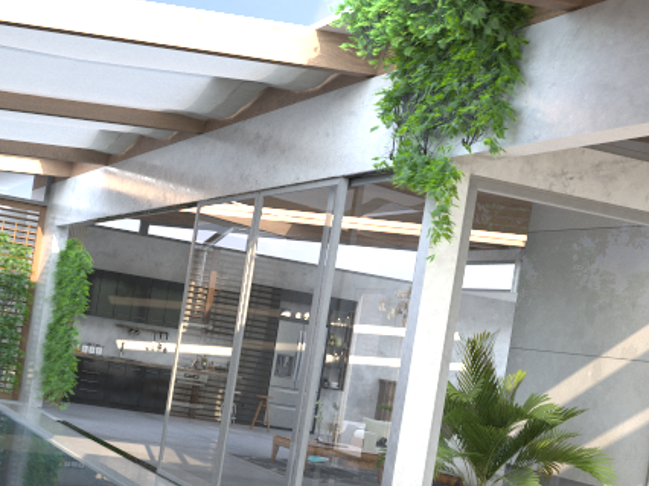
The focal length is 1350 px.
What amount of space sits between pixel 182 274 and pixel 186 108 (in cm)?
1106

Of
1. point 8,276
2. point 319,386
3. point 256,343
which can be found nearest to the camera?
point 319,386

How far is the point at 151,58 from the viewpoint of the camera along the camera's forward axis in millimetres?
10302

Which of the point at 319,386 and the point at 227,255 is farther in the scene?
the point at 227,255

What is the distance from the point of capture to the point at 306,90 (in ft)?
36.5

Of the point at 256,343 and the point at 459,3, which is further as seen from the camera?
the point at 256,343

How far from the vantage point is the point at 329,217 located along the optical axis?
10.2m

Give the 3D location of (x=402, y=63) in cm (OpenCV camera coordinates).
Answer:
(50, -115, 889)

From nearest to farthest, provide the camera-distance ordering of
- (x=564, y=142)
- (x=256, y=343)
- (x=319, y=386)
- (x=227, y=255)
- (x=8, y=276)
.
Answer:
(x=564, y=142) → (x=319, y=386) → (x=256, y=343) → (x=227, y=255) → (x=8, y=276)

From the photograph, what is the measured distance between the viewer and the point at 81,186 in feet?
62.0

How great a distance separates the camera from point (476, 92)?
8.07 meters

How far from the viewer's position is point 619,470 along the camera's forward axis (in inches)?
359

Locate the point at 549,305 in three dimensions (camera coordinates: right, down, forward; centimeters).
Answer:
(147, 41, 892)

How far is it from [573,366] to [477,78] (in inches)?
88.1

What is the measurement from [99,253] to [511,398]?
15.2m

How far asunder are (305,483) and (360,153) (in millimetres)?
2457

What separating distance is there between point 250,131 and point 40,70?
75.9 inches

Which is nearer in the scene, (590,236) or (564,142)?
(564,142)

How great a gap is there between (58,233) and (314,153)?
34.1 feet

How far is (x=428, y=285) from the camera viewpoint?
336 inches

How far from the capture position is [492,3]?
798 cm

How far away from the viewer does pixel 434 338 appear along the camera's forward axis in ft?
28.0

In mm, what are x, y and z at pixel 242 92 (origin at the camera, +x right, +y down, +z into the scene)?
(-732, -1337, 12194)
